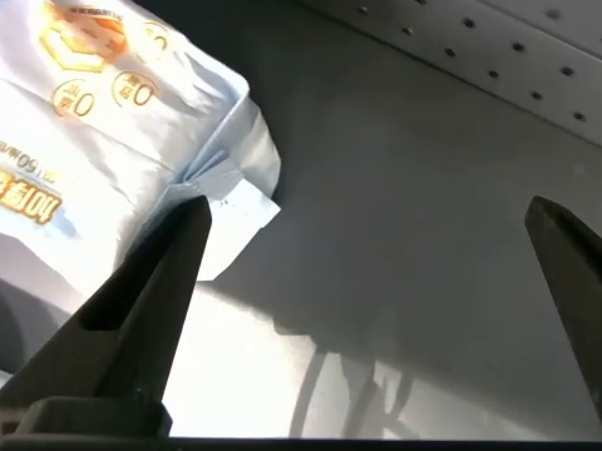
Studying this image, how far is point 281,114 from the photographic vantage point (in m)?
0.218

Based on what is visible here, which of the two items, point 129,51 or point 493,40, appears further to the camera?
point 493,40

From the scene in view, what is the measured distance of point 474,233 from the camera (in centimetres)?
21.1

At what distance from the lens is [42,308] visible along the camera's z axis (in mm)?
200

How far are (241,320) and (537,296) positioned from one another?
15.2 centimetres

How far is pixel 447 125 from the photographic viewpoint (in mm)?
220

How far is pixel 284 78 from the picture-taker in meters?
0.222

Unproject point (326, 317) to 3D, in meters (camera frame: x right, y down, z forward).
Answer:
(0.013, 0.045, 0.203)

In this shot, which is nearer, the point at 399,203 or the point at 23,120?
the point at 23,120

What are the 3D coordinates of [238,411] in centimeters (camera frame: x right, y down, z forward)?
(-2.8, 8.7, 19.6)

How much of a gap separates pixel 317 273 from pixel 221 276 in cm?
4.7

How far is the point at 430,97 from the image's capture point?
0.728 ft

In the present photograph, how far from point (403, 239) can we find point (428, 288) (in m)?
0.028

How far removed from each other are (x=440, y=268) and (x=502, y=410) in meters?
0.075

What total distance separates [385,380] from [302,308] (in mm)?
53

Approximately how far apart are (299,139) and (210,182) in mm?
95

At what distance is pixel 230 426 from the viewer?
19.4 cm

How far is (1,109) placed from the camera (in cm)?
10.8

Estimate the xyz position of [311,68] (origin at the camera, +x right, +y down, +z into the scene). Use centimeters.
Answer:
(0.6, -8.4, 22.3)

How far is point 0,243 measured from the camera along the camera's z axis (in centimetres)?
20.6
